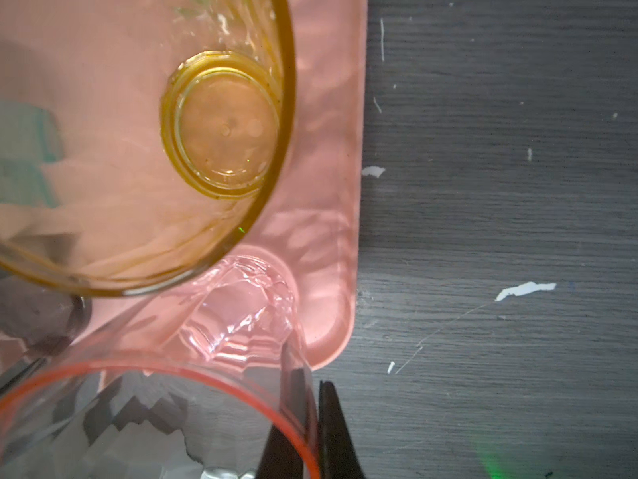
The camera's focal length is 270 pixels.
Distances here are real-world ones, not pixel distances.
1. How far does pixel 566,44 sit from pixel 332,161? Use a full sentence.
Taking depth into account, pixel 332,161 and pixel 566,44 are 121 millimetres apart.
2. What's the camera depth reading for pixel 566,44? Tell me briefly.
The camera's distance to pixel 566,44 comes out to 126 millimetres.
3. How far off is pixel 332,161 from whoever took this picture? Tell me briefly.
The depth of pixel 332,161 is 140 millimetres.
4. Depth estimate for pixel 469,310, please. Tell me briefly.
Looking through the camera, pixel 469,310 is about 159 millimetres away.
